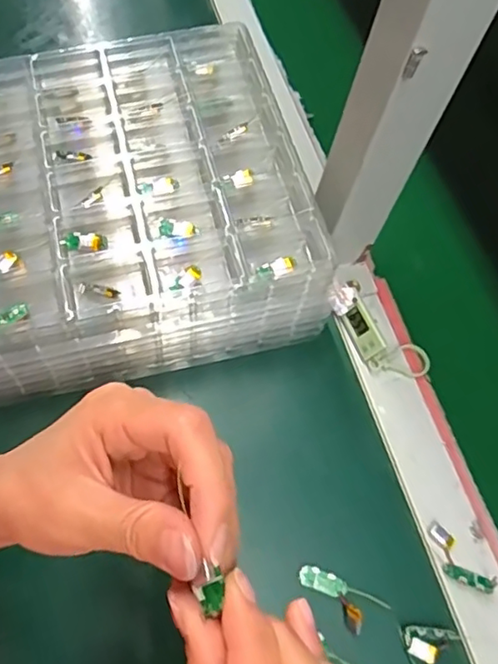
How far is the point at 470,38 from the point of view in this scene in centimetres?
29.9

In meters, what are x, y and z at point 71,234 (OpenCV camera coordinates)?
(-0.122, -0.067, 0.386)

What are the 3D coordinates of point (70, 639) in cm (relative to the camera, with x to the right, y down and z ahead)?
(-11.0, 18.3, 36.2)

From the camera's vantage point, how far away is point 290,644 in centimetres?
19.3

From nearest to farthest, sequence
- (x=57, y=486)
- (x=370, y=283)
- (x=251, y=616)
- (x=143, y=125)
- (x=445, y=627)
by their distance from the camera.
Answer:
1. (x=251, y=616)
2. (x=57, y=486)
3. (x=445, y=627)
4. (x=143, y=125)
5. (x=370, y=283)

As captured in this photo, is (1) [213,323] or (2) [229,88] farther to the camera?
(2) [229,88]

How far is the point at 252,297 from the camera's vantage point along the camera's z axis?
385 millimetres

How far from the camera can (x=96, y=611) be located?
369mm

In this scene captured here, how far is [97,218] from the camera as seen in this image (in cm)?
39.5

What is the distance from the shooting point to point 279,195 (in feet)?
1.378

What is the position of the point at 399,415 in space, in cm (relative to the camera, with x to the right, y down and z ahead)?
(10.4, 5.7, 44.5)

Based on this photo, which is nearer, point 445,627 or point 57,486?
point 57,486

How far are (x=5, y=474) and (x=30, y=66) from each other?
339mm

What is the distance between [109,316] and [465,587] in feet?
0.899

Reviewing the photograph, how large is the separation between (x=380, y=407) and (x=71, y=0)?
53.0 centimetres

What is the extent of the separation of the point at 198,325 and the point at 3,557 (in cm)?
19.4

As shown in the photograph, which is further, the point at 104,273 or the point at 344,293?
the point at 344,293

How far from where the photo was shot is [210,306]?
379 millimetres

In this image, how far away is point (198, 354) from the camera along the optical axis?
435 mm

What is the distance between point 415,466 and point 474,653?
4.29 inches

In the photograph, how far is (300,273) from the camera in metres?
0.380

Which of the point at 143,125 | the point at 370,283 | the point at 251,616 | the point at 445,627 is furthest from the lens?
the point at 370,283
